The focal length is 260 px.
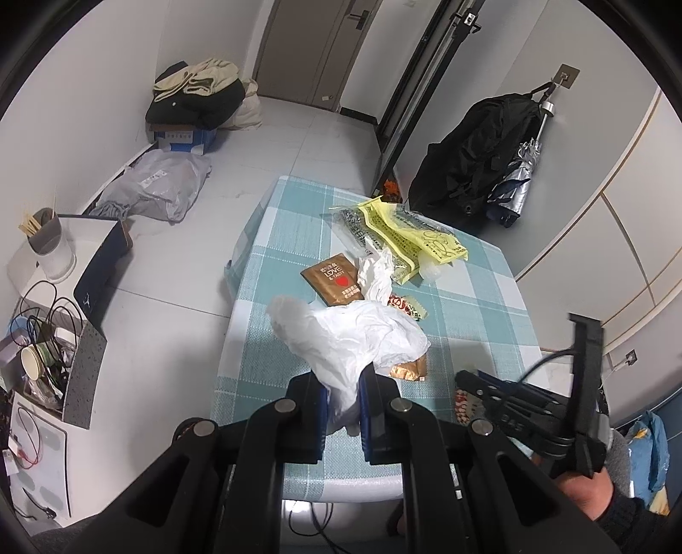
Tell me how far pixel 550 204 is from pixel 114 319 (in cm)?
108.6

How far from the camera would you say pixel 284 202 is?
0.325 meters

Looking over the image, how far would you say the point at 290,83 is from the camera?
5.884 ft

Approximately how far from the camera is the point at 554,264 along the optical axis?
0.445 metres

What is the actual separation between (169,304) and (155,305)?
4.3cm

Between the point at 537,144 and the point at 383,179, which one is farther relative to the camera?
the point at 383,179

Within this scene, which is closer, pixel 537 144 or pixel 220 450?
pixel 220 450

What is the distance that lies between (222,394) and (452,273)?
1.080 feet

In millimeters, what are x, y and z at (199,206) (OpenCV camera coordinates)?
(-519, -311, 838)

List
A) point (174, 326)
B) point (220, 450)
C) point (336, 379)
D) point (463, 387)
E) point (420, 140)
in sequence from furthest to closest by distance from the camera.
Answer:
point (420, 140) > point (174, 326) > point (463, 387) > point (336, 379) > point (220, 450)

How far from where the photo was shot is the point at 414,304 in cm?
28.6

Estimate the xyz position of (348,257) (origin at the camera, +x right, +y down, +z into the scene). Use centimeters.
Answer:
(1.1, -3.9, 30.5)

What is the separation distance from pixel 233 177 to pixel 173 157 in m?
0.295

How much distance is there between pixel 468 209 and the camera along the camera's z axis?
0.525 meters

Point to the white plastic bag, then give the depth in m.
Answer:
[354,336], 0.111 m

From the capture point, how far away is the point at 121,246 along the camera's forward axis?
49.1cm

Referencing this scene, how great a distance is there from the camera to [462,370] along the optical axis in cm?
24.6

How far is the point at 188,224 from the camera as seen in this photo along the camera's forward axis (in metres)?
0.774
